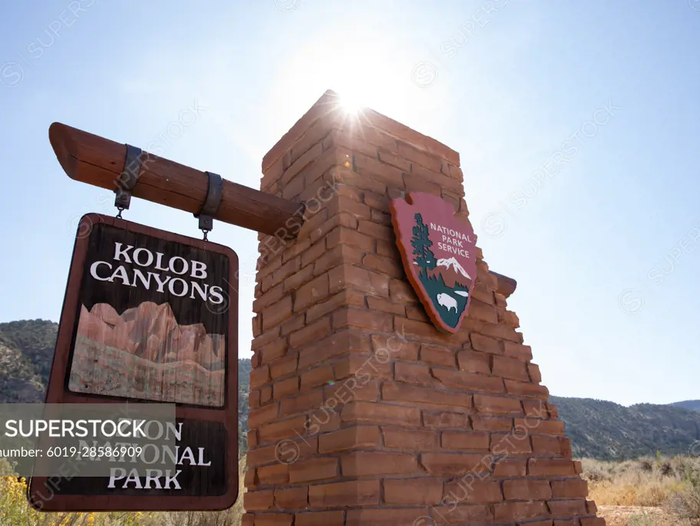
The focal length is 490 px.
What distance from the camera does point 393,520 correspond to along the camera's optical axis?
75.6 inches

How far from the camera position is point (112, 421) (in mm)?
1863

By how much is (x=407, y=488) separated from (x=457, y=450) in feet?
1.25

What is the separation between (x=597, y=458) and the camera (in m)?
22.4

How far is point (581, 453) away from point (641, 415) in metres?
9.93

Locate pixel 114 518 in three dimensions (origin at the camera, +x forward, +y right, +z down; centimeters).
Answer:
(498, -239, 259)

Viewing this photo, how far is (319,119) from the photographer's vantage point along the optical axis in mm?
2937

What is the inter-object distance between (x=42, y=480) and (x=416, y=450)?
4.66ft

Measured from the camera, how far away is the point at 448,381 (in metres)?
2.44

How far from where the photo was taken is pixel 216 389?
7.04 feet

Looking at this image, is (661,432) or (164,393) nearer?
(164,393)

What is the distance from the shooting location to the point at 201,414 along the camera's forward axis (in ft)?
6.79

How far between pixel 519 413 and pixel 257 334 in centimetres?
152

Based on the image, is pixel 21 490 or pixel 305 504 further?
pixel 21 490

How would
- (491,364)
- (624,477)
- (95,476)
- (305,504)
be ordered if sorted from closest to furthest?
(95,476) < (305,504) < (491,364) < (624,477)

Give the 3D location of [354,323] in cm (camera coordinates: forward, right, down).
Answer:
(221, 2, 27)

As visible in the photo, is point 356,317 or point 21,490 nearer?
point 356,317

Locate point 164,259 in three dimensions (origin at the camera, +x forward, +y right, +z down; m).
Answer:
(2.22, -0.84, -0.02)

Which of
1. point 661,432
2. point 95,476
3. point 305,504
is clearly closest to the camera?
point 95,476

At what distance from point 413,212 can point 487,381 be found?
98 cm

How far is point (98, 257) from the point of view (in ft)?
6.75

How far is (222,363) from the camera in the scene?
220cm

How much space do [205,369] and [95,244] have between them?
705 millimetres
